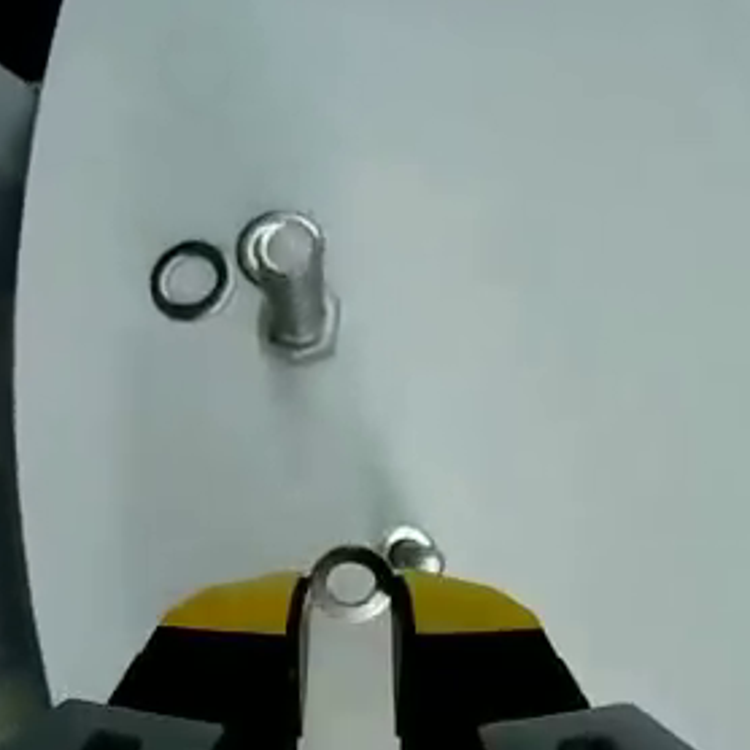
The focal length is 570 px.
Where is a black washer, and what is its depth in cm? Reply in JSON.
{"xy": [192, 249], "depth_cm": 23.9}
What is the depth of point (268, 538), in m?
0.20
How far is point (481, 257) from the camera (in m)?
0.24
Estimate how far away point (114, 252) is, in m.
0.24
